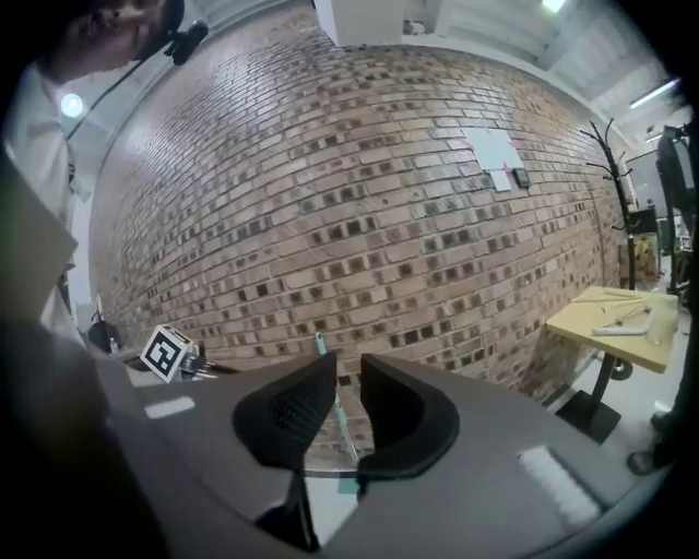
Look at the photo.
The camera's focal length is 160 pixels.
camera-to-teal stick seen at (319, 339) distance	56.7 cm
